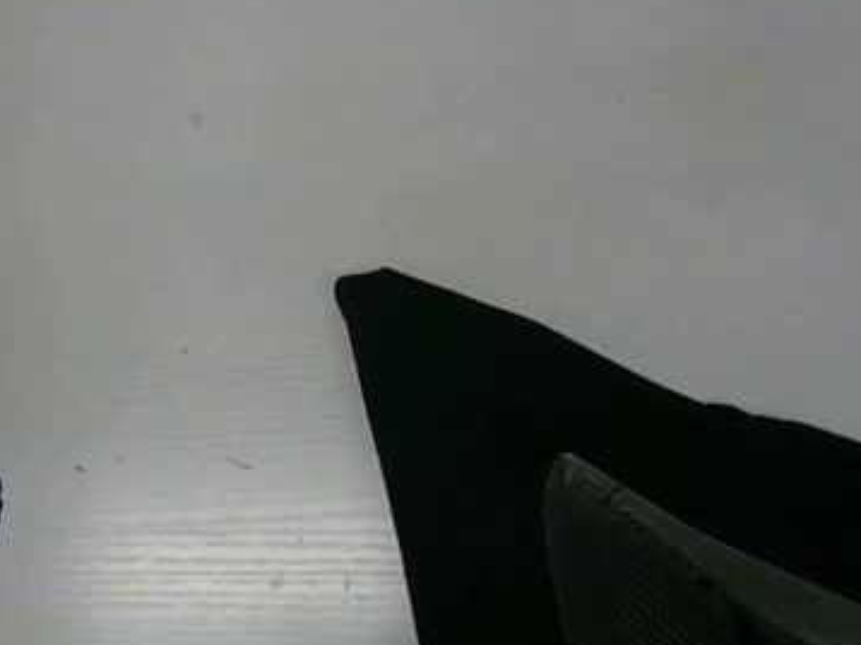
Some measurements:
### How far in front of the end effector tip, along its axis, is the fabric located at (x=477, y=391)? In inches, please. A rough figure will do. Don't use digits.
seven inches

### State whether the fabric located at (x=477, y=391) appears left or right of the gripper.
right

